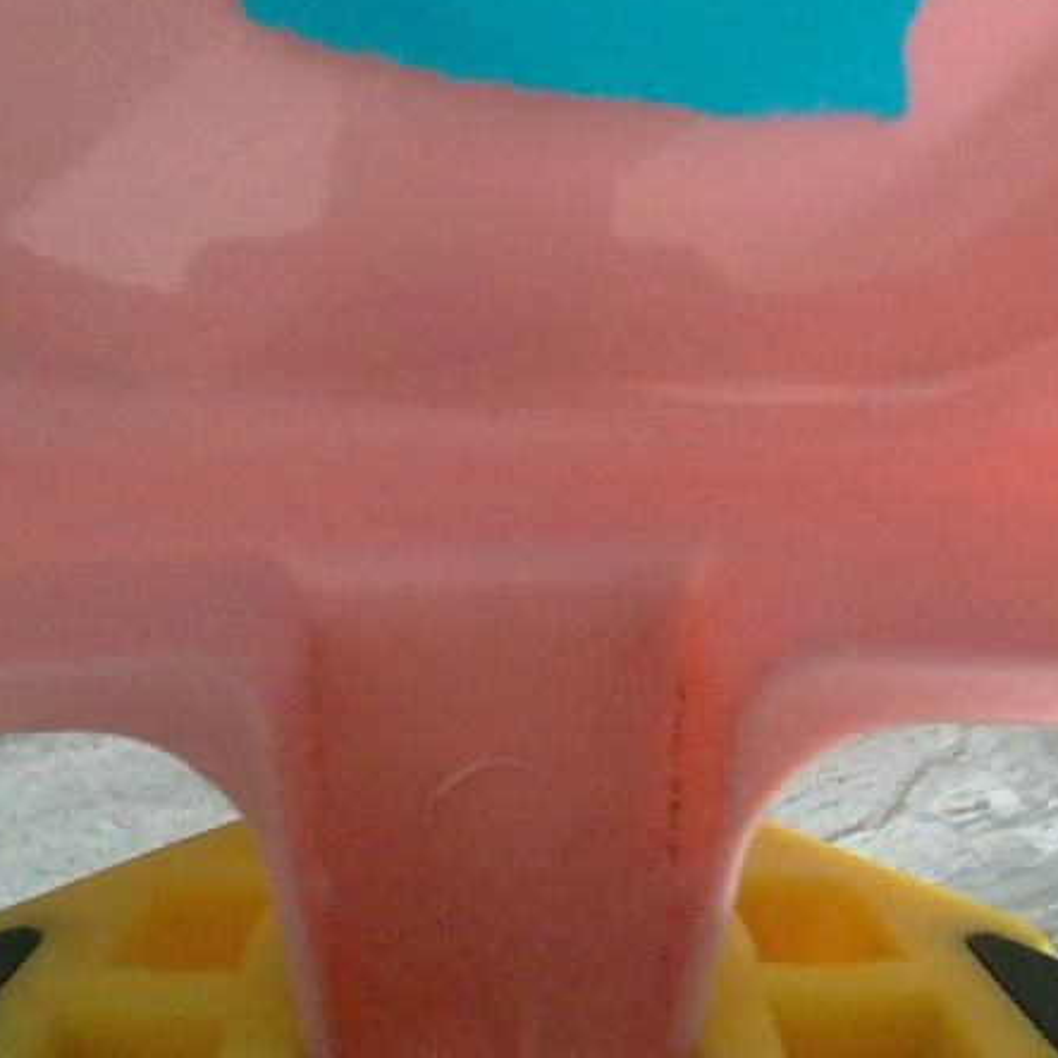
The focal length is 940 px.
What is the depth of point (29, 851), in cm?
14.1
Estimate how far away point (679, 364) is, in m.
0.07
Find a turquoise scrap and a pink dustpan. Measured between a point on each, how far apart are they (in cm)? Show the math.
Turquoise scrap: pixel (717, 13), depth ≈ 6.9 cm
Pink dustpan: pixel (483, 466), depth ≈ 6.2 cm
Difference in the image plane ≈ 3.8 cm
Depth difference = 6.9 - 6.2 = 0.7 cm
Distance = √(difference in the image plane² + depth difference²) = √(3.8² + 0.7²) = 3.9 cm
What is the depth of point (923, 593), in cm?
5.2
